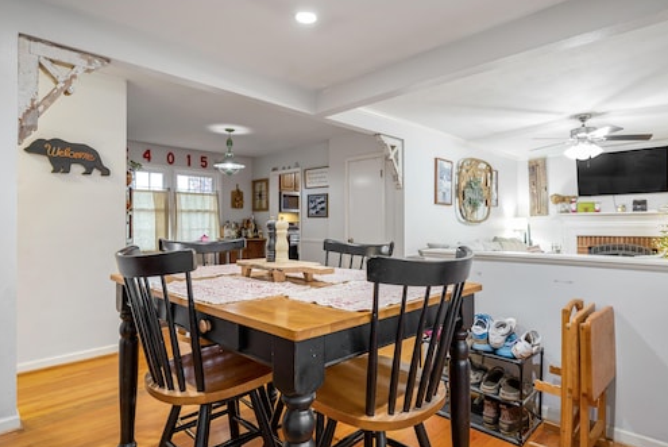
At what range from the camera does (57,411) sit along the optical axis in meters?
2.47

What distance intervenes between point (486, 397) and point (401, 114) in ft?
9.70

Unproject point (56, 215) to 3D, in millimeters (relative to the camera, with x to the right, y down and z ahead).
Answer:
(-2123, -58, 3249)

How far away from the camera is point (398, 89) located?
10.0 ft

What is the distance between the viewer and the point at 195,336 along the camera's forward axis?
1.28m

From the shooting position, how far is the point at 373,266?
1.11 metres

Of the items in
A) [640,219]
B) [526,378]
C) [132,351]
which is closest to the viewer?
[132,351]

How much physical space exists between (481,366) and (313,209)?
4.04 m

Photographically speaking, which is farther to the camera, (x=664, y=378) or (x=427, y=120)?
(x=427, y=120)

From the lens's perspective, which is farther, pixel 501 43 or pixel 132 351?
pixel 501 43

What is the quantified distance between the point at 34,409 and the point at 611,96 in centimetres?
497

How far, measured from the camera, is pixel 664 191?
223 inches

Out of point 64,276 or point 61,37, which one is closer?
point 61,37

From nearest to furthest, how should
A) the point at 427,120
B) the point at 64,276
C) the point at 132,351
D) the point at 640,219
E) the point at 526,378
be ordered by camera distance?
the point at 132,351 → the point at 526,378 → the point at 64,276 → the point at 427,120 → the point at 640,219

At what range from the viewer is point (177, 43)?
2.79 metres

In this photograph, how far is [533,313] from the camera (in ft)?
7.95

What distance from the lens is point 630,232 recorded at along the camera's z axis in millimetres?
5913

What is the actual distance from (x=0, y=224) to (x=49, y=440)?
1.12 metres

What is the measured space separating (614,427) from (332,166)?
171 inches

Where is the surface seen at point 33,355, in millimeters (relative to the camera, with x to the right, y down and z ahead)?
(-2241, 992, 3148)

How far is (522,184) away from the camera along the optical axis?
7.13 metres

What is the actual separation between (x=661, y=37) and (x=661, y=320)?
1765 millimetres

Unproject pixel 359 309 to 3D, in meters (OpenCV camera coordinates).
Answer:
(0.08, 0.26, 1.21)
